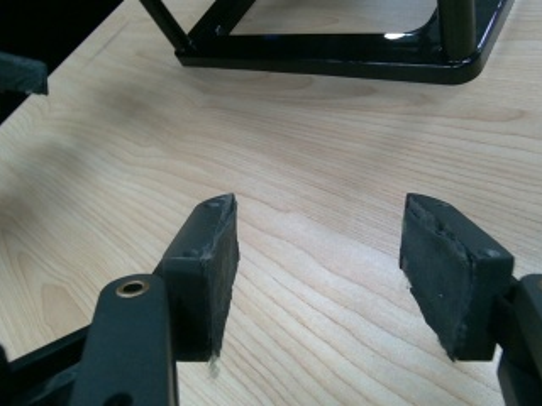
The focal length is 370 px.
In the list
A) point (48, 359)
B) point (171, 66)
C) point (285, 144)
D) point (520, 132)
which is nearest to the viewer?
point (48, 359)

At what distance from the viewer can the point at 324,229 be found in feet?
0.626

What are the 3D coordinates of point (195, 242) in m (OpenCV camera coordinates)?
(-0.016, 0.008, 0.077)

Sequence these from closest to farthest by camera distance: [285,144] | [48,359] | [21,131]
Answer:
[48,359], [285,144], [21,131]

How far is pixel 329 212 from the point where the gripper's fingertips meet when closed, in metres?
0.085

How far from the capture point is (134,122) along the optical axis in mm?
339

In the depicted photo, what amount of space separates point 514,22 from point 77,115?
15.75 inches

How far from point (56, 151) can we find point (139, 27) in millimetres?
189

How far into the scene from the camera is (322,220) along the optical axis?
0.635ft

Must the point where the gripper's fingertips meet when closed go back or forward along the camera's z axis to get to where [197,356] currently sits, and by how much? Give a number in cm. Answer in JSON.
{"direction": "back", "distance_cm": 3.5}

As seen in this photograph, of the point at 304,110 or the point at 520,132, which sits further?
the point at 304,110

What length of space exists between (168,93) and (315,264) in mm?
234

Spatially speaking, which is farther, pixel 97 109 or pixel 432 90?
pixel 97 109

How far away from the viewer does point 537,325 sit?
58 mm

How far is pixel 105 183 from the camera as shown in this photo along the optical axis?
307mm

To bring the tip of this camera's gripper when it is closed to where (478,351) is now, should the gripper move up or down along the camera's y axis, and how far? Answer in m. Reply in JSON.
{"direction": "down", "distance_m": 0.023}

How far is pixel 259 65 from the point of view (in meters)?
0.288

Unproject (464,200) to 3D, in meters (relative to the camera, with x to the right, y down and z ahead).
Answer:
(0.089, -0.001, 0.164)

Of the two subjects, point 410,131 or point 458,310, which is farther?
point 410,131

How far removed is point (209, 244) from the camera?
0.253ft

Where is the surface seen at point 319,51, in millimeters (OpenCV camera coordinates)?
(34, -105, 253)

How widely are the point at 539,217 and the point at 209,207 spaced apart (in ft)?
0.451

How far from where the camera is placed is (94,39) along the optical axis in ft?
1.671

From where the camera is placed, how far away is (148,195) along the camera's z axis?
273 mm

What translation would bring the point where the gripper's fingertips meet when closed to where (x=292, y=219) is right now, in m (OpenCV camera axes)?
(-0.003, 0.000, 0.092)

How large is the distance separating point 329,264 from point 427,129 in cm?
9.0

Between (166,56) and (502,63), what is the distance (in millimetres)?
308
